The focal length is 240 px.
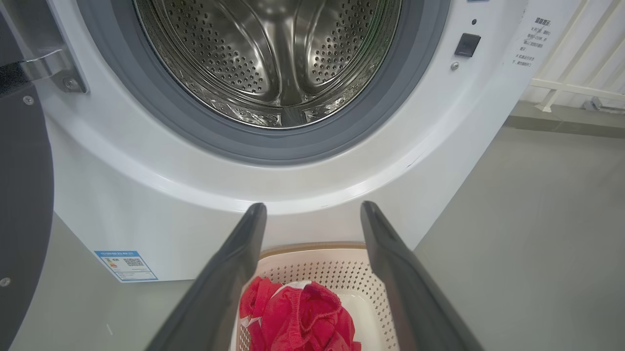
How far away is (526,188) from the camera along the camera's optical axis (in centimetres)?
93.8

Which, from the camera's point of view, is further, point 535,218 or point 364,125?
point 535,218

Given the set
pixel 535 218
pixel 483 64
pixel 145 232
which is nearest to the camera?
pixel 483 64

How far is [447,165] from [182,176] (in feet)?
1.24

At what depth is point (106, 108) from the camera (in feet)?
0.82

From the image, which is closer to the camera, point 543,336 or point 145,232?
point 145,232

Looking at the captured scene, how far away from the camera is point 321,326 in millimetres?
356

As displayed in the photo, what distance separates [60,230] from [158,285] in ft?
0.92

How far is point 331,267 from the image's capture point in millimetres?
493

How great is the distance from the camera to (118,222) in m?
0.34

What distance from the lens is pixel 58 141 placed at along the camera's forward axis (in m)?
0.25

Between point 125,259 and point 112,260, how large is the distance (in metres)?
0.02

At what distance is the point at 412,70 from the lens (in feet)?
0.88

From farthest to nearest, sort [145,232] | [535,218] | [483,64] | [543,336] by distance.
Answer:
[535,218]
[543,336]
[145,232]
[483,64]

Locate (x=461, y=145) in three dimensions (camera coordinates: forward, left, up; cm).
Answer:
(32.5, -20.5, 5.7)

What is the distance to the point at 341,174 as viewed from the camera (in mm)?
372

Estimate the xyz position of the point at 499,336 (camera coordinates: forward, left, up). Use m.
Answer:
(0.509, -0.419, -0.338)

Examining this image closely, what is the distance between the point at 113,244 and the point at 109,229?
0.04m

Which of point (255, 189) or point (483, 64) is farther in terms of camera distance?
point (255, 189)

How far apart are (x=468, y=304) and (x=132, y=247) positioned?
2.322ft

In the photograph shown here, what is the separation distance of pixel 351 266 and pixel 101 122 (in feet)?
1.51

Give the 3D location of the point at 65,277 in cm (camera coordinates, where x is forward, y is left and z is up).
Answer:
(45.0, 49.7, -18.4)

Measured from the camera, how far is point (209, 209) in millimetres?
346
